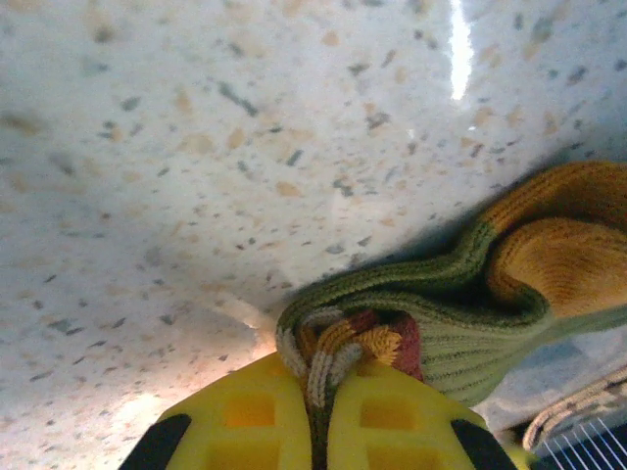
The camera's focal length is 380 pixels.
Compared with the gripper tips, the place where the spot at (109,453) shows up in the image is lower.
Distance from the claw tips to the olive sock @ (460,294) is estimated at 1.6 inches.
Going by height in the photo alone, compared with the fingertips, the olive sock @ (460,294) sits higher.
